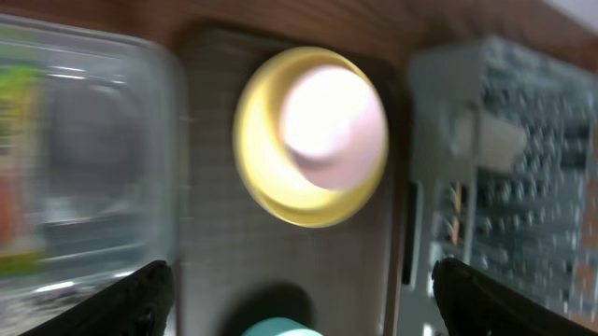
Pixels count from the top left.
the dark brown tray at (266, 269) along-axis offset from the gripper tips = 6.9 in.
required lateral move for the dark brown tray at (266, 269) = Left.
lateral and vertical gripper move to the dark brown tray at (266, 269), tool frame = 1.5 in left; 6.7 in down.
